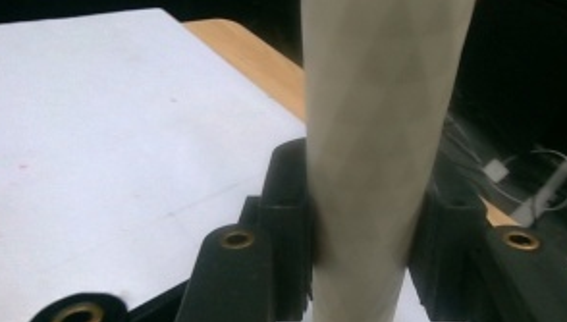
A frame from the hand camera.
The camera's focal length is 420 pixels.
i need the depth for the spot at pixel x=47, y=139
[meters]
About 0.302 m
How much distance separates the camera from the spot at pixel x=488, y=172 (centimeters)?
About 153.3 cm
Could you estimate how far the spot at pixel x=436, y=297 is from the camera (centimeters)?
About 7.8 cm
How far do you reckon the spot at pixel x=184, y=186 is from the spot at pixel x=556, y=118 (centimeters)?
About 152.6 cm
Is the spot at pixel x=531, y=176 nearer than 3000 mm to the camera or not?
Yes
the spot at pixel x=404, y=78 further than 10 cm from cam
No
